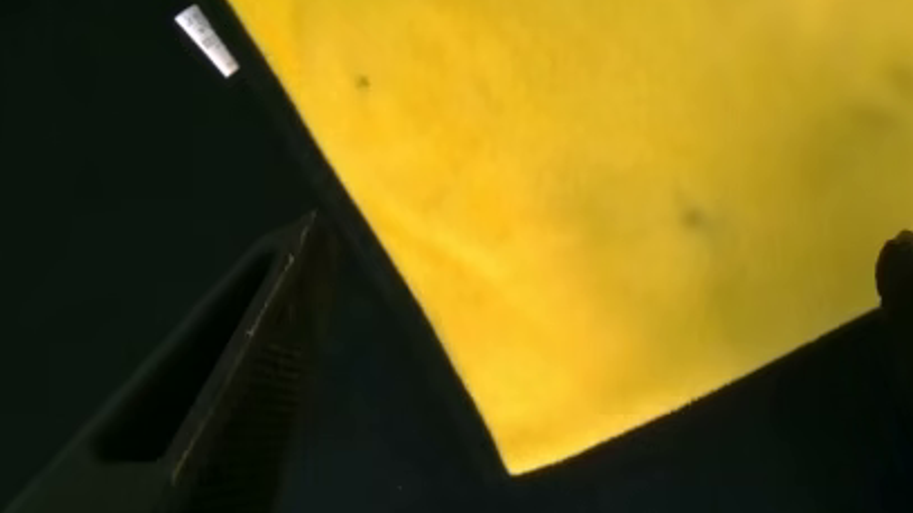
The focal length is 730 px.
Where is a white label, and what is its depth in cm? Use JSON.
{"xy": [189, 21], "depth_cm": 25.3}
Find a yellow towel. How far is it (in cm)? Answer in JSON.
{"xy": [638, 104], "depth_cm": 25.2}
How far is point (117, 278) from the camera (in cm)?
27.7
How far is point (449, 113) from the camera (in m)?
0.26
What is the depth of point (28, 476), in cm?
29.9
